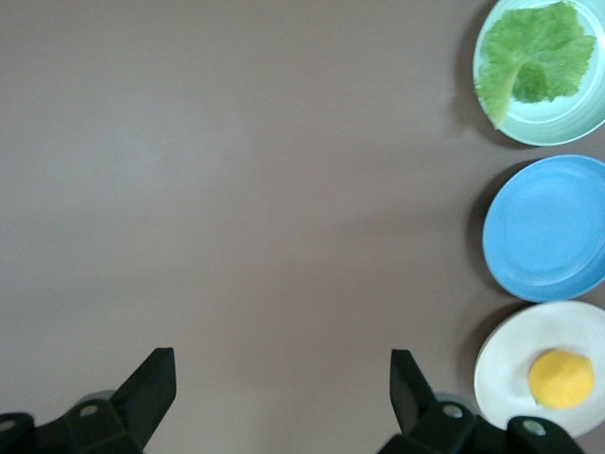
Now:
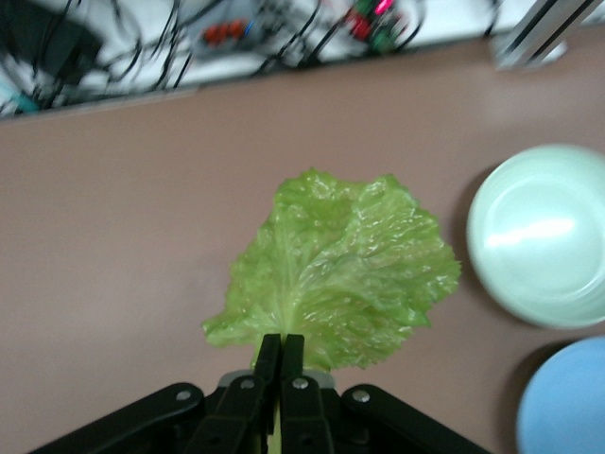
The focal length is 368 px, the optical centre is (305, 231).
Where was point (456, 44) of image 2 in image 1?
out of view
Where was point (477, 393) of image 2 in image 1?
[458, 201]
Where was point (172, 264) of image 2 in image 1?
[191, 83]
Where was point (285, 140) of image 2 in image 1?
out of view
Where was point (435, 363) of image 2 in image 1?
[426, 176]
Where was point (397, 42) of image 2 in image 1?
out of view
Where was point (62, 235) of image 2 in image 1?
[78, 51]
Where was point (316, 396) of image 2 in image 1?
on the gripper
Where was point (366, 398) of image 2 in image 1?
on the gripper
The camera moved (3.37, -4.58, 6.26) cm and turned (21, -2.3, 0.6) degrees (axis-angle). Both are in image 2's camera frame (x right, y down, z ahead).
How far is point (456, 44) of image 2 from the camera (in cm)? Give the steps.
In image 1: out of view, so can't triangulate
Depth: about 47.0 cm
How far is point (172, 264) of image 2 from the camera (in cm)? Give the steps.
In image 1: (191, 83)
Lens distortion: small
Without the rotation = (191, 83) rotated by (-21, 2.3, -0.6) degrees = (214, 227)
Disparity in x = 214 - 172 = 42 px
Pixels from centre = 214 - 305 = -91 px
Depth = (focal length * move right - pixels from centre * move ahead) / disparity = (368 * 3.37 - (-91) * 6.26) / 42 = (1240.16 - (-569.66)) / 42 = 1809.82 / 42 = 43.1 cm
